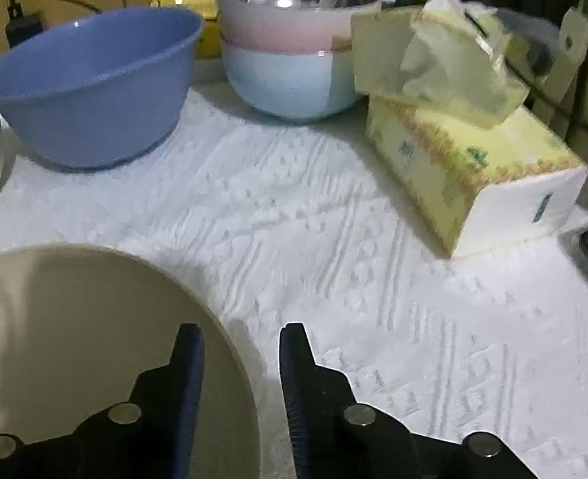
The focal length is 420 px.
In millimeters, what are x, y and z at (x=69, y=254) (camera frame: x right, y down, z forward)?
(-104, 7, 172)

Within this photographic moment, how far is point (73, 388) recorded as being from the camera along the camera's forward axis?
148 millimetres

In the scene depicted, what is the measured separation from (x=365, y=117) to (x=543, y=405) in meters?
0.23

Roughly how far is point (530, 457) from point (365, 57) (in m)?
0.21

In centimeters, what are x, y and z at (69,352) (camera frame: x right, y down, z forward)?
(-9.7, 5.1, 15.8)

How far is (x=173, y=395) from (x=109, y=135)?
18.9cm

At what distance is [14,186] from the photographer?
25.2cm

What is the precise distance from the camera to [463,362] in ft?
0.54

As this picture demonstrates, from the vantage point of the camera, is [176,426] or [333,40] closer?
[176,426]

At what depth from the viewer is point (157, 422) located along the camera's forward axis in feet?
0.25

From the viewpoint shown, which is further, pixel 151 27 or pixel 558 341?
pixel 151 27

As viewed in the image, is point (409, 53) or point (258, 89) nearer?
point (409, 53)

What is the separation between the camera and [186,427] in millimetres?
79

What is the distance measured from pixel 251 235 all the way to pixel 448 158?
0.11 m

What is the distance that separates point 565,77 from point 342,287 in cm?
18.9

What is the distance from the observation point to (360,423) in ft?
0.25

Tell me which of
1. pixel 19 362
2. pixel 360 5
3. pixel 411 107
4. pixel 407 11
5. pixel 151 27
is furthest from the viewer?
pixel 151 27

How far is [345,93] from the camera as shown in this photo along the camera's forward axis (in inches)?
10.36

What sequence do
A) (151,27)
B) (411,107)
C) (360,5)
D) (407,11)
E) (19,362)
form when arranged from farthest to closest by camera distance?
(151,27) > (360,5) > (411,107) > (407,11) > (19,362)

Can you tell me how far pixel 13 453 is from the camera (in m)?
0.06

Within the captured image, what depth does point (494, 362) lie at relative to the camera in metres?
0.16

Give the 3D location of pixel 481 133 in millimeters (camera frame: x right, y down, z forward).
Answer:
(97, -53, 192)

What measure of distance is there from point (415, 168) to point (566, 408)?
0.15 m
